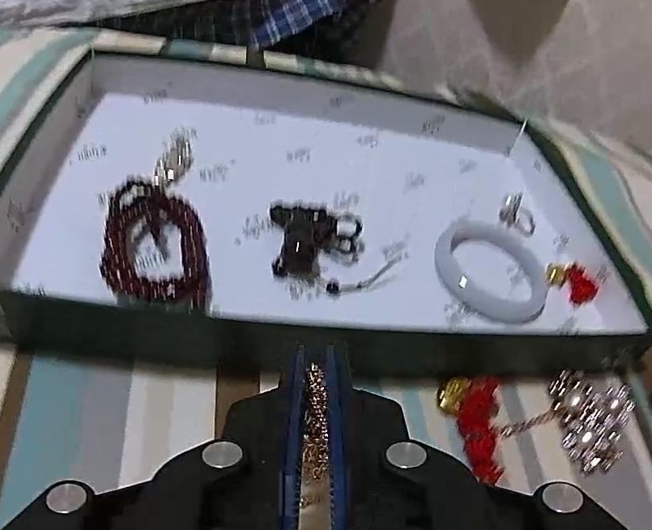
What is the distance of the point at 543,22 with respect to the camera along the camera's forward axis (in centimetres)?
78.7

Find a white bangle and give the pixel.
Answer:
(489,270)

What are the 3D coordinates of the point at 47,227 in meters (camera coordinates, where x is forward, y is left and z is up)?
(0.214, 0.134, 0.017)

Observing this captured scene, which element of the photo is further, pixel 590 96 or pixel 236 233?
pixel 590 96

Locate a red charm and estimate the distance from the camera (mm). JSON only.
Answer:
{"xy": [580, 282], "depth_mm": 276}

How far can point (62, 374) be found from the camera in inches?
6.65

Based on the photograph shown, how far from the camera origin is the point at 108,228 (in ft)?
0.670

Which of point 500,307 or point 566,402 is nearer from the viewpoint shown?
point 566,402

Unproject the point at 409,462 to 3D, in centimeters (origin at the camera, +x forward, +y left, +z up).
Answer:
(7.3, -1.3, -3.1)

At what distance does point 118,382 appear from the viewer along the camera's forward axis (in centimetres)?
17.5

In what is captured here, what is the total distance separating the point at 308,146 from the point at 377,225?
0.078m

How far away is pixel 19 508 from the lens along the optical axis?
129 mm

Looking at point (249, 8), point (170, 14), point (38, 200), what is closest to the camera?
point (38, 200)

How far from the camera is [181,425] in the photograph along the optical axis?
0.558 ft

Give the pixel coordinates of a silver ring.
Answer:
(517, 211)

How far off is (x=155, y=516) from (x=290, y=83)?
307 millimetres

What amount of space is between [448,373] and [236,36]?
28.96 inches

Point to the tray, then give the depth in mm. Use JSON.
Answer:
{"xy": [155, 331], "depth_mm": 168}

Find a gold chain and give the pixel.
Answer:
(317, 416)

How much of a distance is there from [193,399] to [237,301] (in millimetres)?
53

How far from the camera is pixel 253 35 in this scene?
0.781 m

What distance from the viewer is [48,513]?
0.056 m
